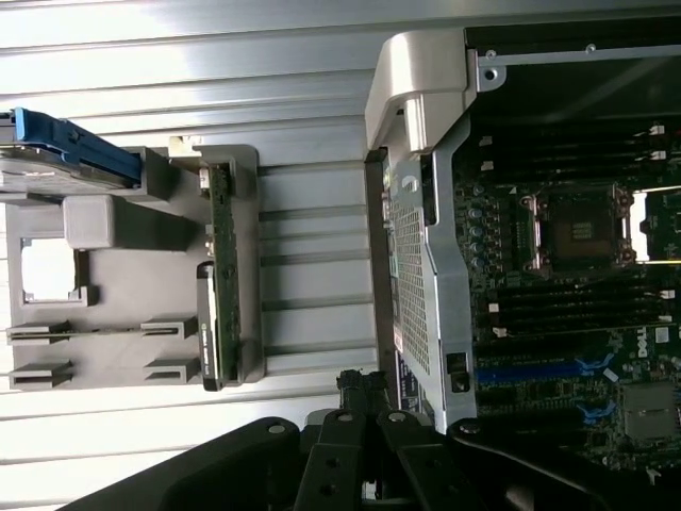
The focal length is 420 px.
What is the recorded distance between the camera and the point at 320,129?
1.209ft

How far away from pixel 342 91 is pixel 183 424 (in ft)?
1.077

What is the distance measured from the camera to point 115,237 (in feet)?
0.744

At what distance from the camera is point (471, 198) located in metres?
0.352

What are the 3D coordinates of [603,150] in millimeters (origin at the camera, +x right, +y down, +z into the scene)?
(224, -93, 352)

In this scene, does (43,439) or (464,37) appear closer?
(464,37)

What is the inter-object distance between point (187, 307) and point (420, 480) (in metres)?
0.322

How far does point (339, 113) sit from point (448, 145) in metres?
0.176

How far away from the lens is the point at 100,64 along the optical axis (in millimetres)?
367

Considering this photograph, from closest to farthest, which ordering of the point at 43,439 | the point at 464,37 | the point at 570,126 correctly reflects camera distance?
the point at 464,37 < the point at 570,126 < the point at 43,439

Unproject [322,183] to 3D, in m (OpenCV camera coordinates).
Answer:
(-0.014, -0.068, 0.369)

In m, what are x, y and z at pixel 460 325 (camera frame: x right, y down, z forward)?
(0.059, 0.032, 0.204)

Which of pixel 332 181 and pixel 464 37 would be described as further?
pixel 332 181

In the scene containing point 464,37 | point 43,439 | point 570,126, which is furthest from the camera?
point 43,439

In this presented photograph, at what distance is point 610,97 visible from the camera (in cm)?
30.0

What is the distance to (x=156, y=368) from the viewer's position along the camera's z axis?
1.128 ft

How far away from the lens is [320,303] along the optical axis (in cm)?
37.0

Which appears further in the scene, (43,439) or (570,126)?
(43,439)

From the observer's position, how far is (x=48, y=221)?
36.1 cm

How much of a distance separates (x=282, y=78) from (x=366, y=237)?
0.522ft

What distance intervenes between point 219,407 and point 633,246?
1.255 ft

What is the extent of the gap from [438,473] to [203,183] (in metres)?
0.251

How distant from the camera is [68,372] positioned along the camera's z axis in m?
0.362
